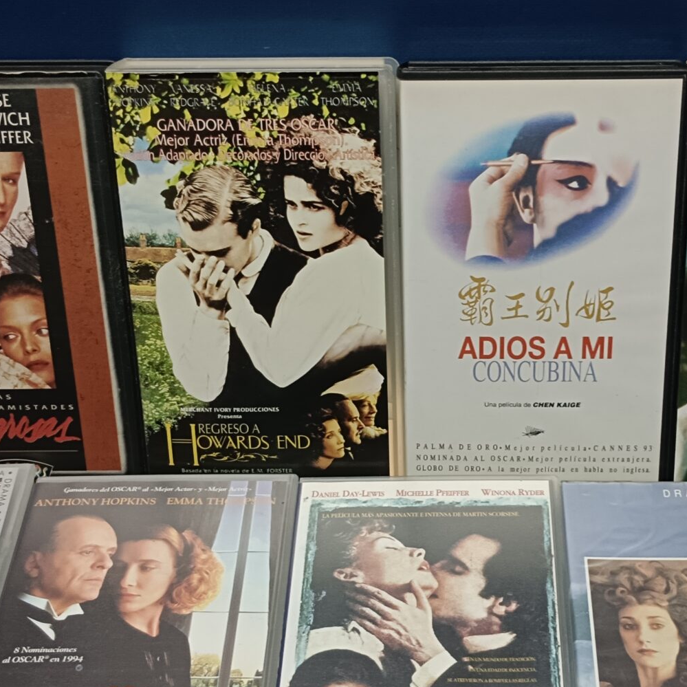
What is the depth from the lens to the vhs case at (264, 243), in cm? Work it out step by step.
Opposite edges: (243, 60), (251, 473)
Real size parallel to the image plane ≈ 19.4 cm
Size in the image = √((251 - 243)² + (473 - 60)²) = 413 px
Focal length ≈ 1320 px
Depth = focal length × real size / size in the image = 1320 × 19.4 / 413 = 62.0 cm
